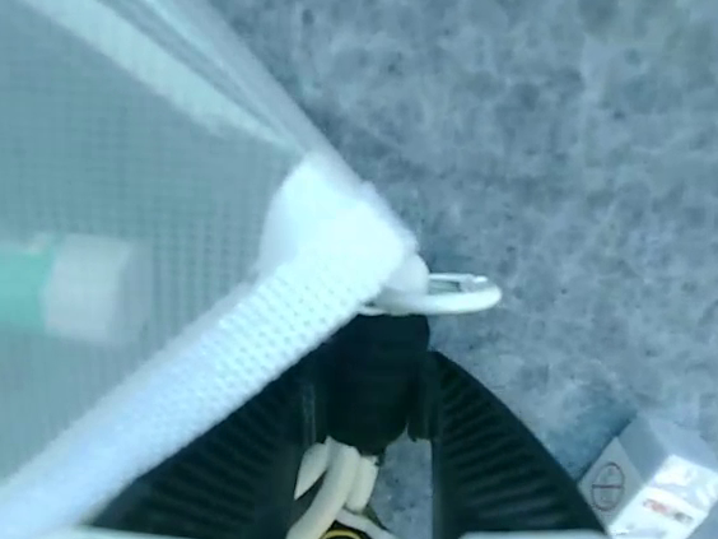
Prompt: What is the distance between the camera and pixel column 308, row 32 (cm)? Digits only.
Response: 10.2

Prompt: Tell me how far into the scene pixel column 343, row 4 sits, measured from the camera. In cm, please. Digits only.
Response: 10.0

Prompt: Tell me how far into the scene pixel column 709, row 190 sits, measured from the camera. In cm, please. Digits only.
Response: 10.7

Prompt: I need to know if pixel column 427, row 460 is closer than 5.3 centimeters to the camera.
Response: No.

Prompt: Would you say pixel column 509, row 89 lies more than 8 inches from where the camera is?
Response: No.

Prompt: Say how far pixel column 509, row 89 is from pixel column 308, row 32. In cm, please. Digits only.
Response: 3.7

